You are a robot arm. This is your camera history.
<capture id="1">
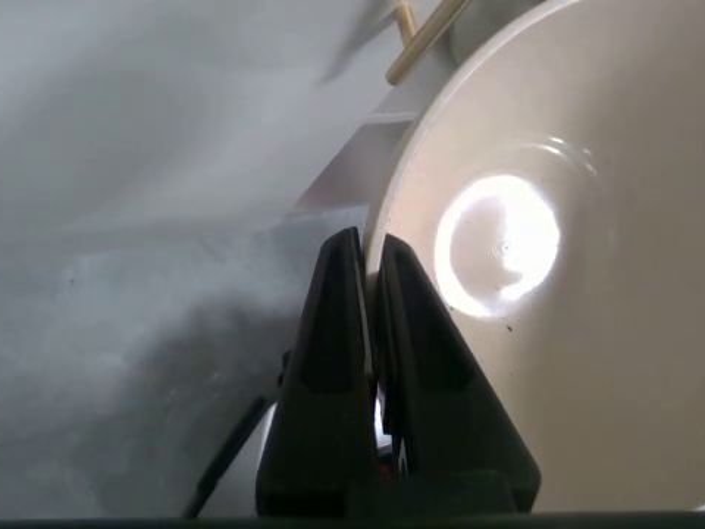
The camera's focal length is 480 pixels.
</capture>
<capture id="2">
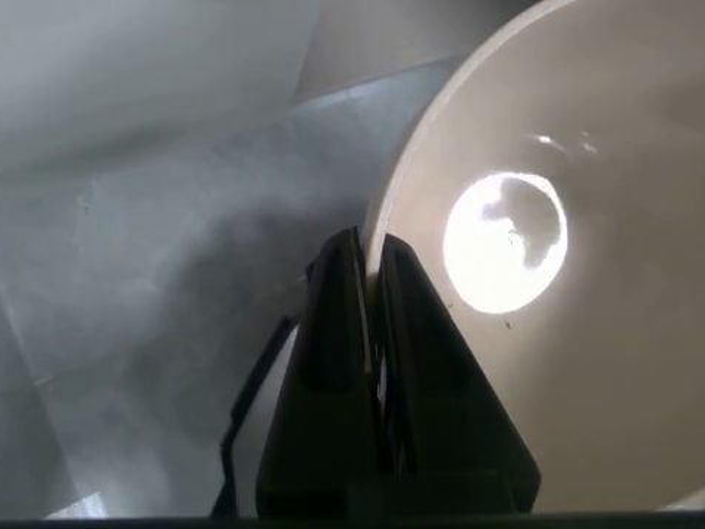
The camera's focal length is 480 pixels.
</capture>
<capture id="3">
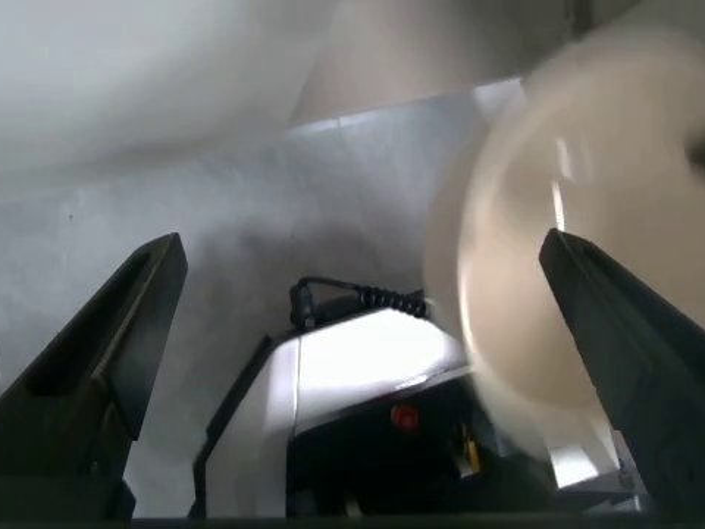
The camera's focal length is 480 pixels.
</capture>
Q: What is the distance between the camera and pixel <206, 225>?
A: 67.7 cm
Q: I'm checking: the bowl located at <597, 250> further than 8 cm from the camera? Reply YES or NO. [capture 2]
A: YES
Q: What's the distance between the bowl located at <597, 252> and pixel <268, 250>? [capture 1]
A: 66.1 cm
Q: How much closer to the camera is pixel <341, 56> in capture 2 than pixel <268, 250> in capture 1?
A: 22.0 cm
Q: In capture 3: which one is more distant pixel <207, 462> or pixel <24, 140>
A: Pixel <207, 462>
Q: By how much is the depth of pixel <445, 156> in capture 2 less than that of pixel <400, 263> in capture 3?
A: 61.6 cm
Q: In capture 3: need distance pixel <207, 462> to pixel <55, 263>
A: 35.0 cm
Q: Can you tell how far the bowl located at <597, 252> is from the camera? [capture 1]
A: 17.7 cm
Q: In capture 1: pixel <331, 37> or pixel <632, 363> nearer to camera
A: Pixel <632, 363>
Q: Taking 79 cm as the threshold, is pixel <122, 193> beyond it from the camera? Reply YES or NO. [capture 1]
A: NO
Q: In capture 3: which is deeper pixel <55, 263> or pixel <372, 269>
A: Pixel <372, 269>
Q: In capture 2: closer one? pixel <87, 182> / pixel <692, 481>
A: Pixel <692, 481>
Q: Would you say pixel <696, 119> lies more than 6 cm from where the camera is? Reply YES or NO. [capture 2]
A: YES
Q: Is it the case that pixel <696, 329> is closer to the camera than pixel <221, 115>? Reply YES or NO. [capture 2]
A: YES
